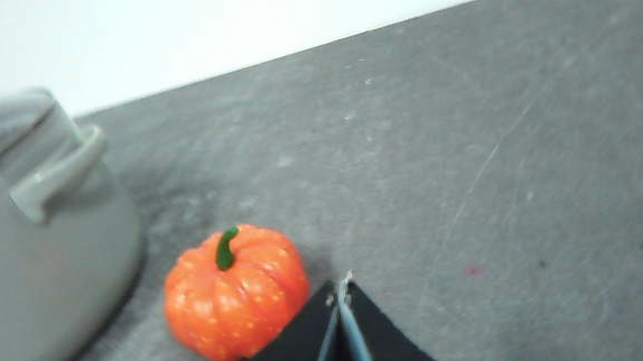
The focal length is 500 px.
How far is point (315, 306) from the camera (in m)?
0.110
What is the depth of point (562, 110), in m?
0.395
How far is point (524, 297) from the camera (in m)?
0.264
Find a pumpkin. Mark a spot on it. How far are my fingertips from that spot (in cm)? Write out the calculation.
Where the fingertips would meet: pixel (339, 293), depth ≈ 13.4 cm
Pumpkin: pixel (235, 294), depth ≈ 26.5 cm
Forward = object depth - fingertip depth = 26.5 - 13.4 = 13.1 cm
Right of the fingertips ≈ -5.4 cm
Down from the fingertips ≈ 2.6 cm
Total distance = √(forward² + right² + down²) = √(13.1² + (-5.4)² + 2.6²) = 14.4 cm
